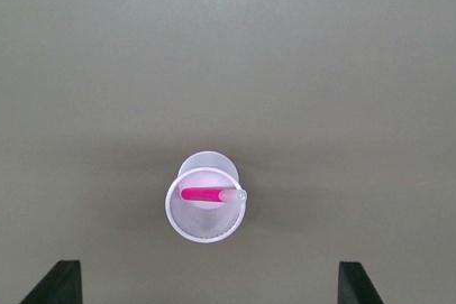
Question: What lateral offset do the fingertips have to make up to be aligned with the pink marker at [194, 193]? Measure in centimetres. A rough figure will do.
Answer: 5 centimetres left.

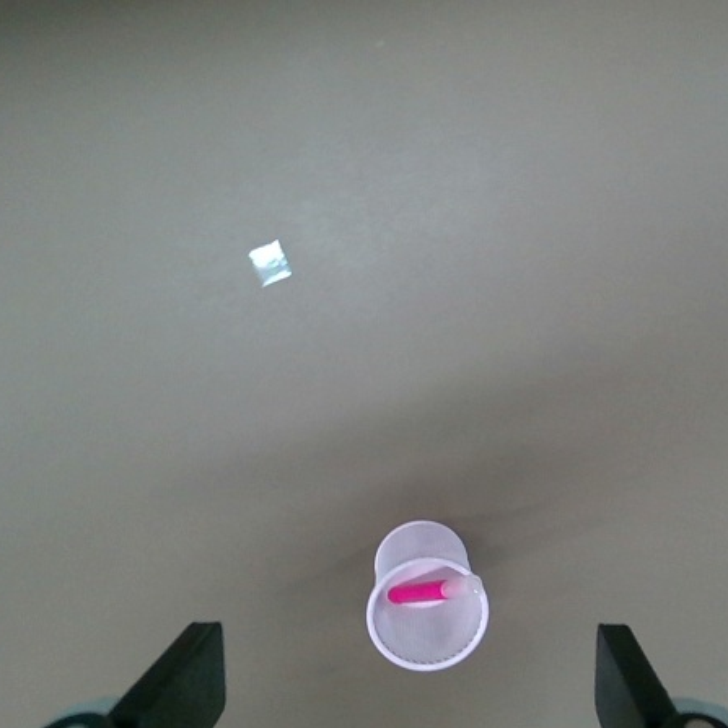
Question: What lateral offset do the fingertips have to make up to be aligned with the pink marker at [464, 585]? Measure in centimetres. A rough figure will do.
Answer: 2 centimetres right.

